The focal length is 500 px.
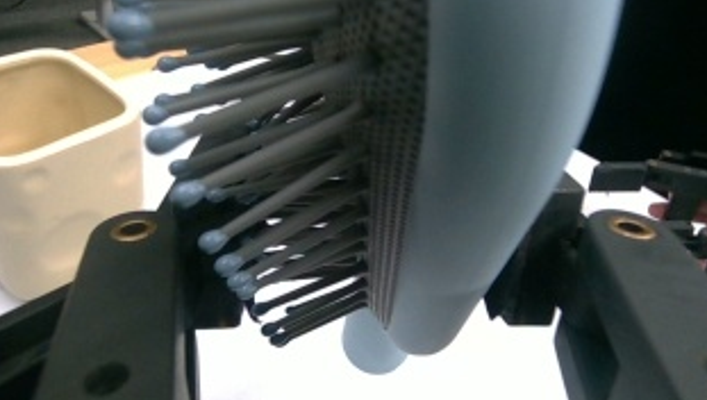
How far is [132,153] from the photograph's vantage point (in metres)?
0.25

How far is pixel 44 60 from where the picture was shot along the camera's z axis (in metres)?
0.26

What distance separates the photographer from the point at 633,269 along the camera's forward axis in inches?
2.80

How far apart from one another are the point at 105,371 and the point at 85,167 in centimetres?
20.3

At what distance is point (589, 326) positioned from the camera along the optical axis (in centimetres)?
8.0

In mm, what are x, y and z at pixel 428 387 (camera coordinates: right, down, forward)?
(44, 111, 298)

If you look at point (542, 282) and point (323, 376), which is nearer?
point (542, 282)

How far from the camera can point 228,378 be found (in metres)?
0.27

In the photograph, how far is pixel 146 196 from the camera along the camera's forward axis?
347 millimetres

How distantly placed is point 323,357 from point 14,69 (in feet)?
0.76

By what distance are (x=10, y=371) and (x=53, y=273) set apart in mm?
219

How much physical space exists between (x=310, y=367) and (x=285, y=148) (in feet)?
0.80

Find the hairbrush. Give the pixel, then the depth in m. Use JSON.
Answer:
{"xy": [485, 121], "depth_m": 0.049}

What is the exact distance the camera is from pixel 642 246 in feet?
0.25

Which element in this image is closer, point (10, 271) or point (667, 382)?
point (667, 382)

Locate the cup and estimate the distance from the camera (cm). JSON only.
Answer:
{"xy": [26, 164], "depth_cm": 20.2}

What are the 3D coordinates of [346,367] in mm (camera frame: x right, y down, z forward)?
(-4, 98, 293)

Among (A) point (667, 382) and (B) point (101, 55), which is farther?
(B) point (101, 55)

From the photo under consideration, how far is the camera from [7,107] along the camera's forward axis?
0.841 ft
